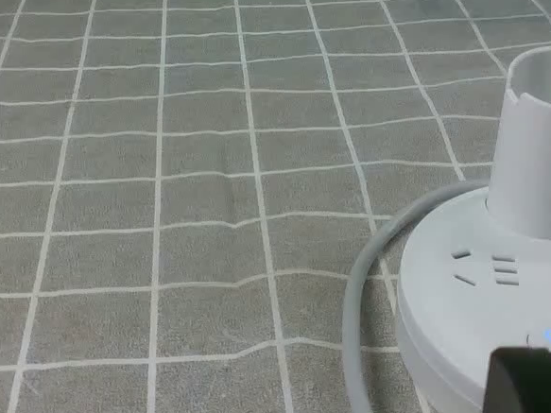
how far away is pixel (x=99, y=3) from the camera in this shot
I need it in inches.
approximately 22.3in

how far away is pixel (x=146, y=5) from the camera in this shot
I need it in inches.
approximately 22.2in

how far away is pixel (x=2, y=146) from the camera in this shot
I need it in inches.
approximately 16.7in

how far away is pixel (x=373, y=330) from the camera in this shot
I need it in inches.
approximately 12.6in

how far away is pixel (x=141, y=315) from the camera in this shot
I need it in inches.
approximately 12.8in

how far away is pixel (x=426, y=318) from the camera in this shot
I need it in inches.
approximately 11.4in

